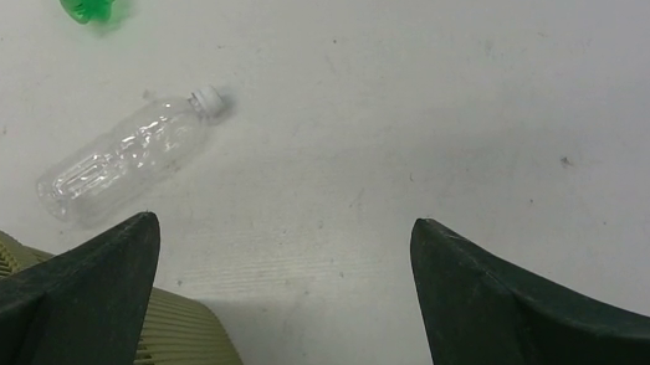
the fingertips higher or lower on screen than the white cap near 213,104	lower
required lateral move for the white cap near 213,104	left
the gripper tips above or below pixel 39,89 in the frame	below
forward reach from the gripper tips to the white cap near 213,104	30.0 centimetres
